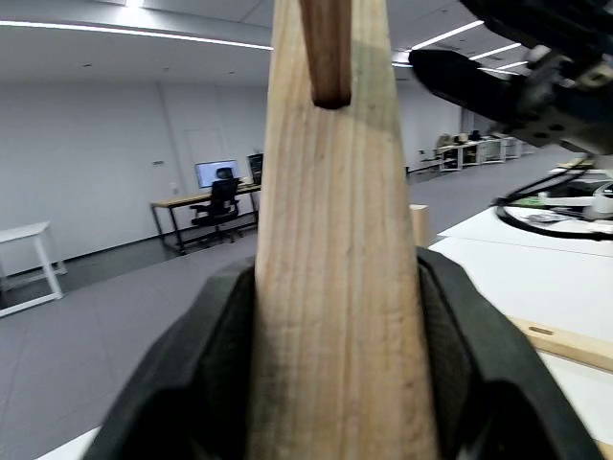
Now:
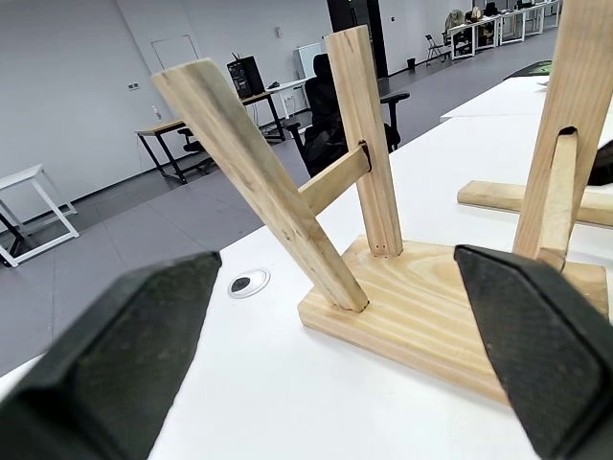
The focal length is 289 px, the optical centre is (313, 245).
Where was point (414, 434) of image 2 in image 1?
out of view
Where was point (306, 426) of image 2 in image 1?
out of view
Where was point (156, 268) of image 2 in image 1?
on the gripper
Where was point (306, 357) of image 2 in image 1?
out of view
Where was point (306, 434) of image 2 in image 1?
out of view
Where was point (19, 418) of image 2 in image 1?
on the gripper
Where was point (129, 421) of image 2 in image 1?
on the gripper
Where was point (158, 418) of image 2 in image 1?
on the gripper
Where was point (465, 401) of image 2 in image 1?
out of view
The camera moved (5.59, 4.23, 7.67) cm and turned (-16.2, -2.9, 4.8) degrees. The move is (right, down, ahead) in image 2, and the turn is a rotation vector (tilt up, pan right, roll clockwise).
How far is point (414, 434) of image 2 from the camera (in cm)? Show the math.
In image 1: out of view, so can't triangulate
Depth ≈ 19.7 cm
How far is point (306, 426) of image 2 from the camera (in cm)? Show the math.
In image 1: out of view, so can't triangulate
Depth ≈ 22.3 cm
